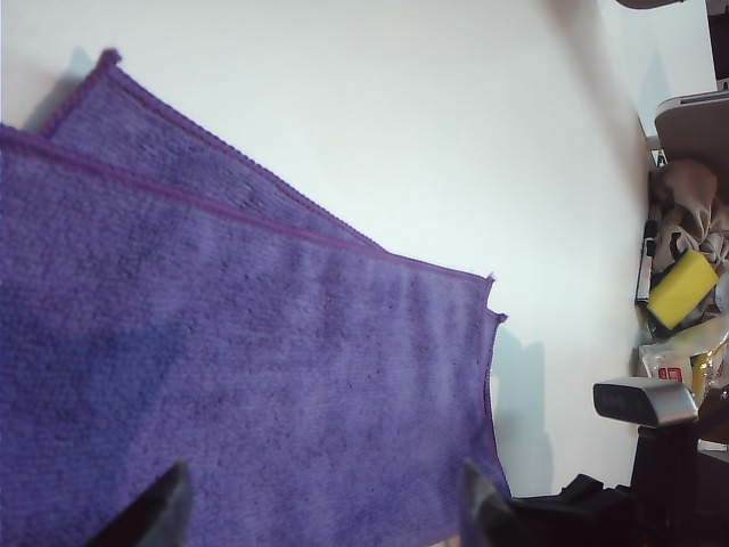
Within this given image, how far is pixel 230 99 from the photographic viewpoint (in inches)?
7.47

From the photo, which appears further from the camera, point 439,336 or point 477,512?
point 439,336

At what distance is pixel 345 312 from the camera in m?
0.237

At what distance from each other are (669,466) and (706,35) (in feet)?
4.743

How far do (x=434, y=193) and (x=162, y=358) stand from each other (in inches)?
7.42

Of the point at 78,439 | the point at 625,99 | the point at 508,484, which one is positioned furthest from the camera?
the point at 625,99

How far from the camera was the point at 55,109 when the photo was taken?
0.144 m

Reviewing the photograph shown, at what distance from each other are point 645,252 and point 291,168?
722mm

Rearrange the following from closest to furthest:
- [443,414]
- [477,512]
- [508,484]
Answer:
[477,512] → [443,414] → [508,484]

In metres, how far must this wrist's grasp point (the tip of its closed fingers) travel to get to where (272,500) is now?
0.118

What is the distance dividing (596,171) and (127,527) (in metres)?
0.592

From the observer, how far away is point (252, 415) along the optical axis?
0.194 meters

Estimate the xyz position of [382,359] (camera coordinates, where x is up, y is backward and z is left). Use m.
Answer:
(-0.042, -0.258, -0.004)

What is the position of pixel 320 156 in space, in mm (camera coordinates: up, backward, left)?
(52, -228, 24)

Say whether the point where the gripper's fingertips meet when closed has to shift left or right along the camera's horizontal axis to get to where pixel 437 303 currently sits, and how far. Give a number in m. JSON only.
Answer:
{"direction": "right", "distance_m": 0.047}

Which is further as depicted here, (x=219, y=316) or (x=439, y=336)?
(x=439, y=336)

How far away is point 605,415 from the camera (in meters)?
0.337

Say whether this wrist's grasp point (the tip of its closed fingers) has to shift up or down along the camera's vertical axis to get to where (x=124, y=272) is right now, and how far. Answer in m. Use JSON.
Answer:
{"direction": "up", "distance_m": 0.039}

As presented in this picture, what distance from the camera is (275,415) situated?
202 millimetres

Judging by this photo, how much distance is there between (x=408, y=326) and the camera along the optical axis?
0.278 metres

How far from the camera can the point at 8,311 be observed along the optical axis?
0.134 meters

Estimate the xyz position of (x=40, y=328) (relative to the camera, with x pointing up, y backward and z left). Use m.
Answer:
(-0.015, -0.140, 0.090)

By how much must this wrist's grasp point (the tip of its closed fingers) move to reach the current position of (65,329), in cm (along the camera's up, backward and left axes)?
(2.3, -5.0, 7.7)

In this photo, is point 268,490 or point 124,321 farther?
point 268,490

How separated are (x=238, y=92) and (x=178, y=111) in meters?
0.028

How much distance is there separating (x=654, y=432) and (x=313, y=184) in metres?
0.243

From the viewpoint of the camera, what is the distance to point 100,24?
15.3cm
